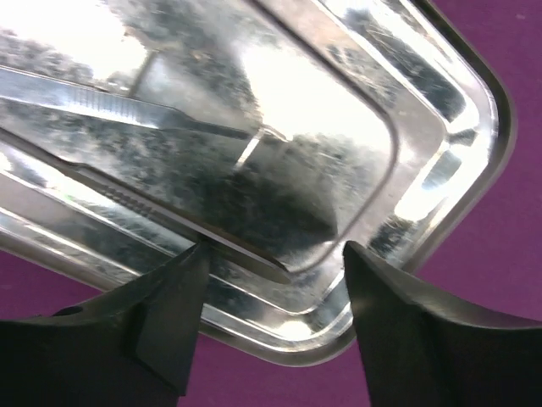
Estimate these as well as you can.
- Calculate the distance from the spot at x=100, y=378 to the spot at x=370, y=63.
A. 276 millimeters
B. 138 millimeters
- B. 138 millimeters
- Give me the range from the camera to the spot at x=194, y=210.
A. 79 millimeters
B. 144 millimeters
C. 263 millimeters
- B. 144 millimeters
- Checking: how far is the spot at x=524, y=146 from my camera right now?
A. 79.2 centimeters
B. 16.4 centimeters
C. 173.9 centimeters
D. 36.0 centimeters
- B. 16.4 centimeters
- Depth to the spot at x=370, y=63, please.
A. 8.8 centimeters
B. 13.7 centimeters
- B. 13.7 centimeters
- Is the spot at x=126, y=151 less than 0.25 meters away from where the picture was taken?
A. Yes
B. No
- A. Yes
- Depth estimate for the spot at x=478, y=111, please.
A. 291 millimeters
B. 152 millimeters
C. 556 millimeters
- B. 152 millimeters
